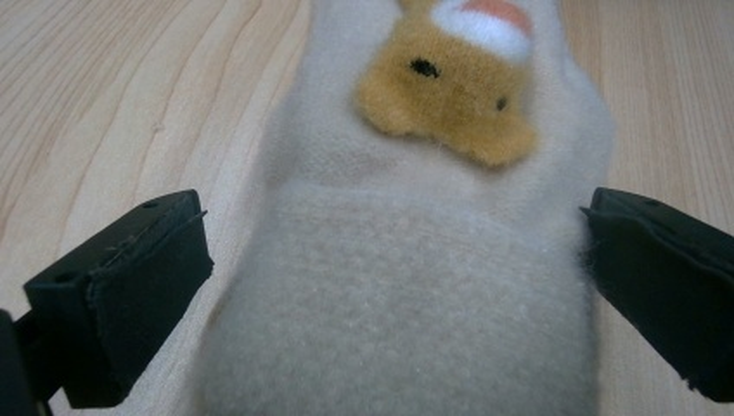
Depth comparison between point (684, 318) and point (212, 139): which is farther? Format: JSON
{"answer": "point (212, 139)"}
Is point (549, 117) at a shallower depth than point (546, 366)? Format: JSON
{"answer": false}
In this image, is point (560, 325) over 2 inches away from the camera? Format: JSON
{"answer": true}
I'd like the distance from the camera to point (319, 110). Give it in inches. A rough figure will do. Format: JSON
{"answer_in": 3}
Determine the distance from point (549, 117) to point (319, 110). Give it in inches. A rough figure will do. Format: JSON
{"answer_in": 2}
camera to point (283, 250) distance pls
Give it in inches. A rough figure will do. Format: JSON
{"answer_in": 3}
